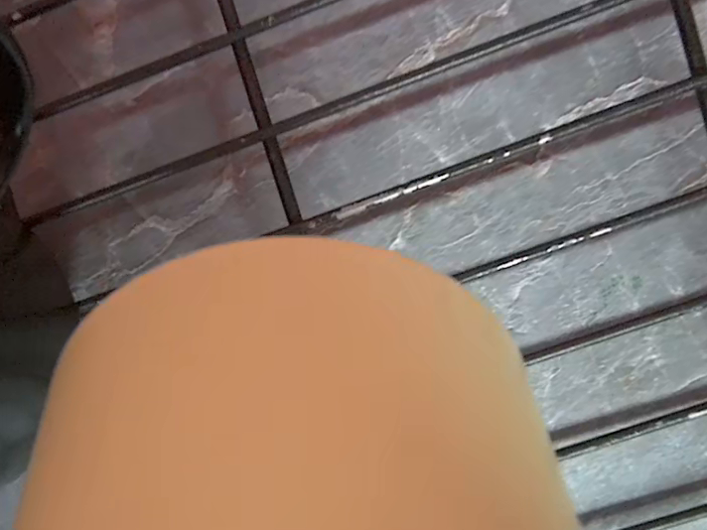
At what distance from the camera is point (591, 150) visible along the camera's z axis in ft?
0.674

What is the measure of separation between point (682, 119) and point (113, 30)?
17.0 centimetres

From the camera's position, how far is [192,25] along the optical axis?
205 mm

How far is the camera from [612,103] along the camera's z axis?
20.5 centimetres

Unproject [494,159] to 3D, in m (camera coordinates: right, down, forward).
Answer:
(0.040, -0.028, 0.203)

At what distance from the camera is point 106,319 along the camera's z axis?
85 millimetres

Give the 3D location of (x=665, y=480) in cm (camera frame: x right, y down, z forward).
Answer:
(9.4, 6.2, 20.7)

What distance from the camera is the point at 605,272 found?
20.6 cm

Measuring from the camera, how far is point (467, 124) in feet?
0.674

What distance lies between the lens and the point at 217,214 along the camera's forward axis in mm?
206

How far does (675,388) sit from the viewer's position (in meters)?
0.206

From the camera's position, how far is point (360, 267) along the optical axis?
8.7 centimetres

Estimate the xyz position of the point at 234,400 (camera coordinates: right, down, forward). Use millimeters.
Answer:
(-13, 14, 71)

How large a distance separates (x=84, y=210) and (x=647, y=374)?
17.9 centimetres

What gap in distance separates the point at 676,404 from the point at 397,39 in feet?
0.432
